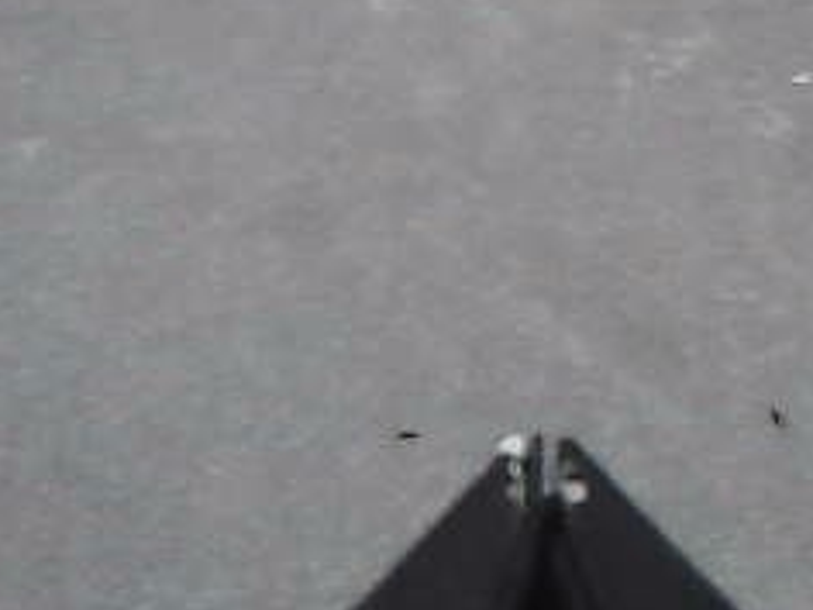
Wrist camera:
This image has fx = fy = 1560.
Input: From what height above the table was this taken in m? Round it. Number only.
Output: 0.22
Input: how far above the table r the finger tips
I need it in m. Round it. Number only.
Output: 0.12
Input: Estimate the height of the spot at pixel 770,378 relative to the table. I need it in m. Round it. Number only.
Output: 0.00
